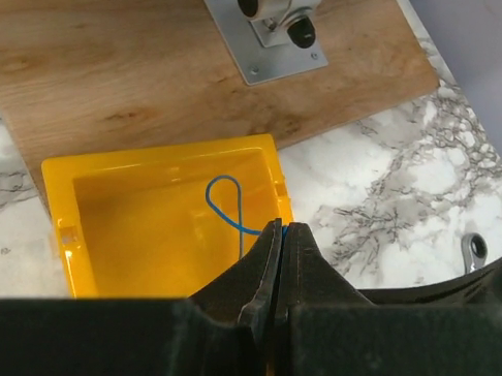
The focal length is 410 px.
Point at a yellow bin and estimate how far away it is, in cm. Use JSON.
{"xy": [139, 233], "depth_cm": 26.2}
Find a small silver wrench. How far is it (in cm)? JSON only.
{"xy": [474, 247], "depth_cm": 45.2}
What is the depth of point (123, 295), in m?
0.249
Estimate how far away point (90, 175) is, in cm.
18.4
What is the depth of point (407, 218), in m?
0.417
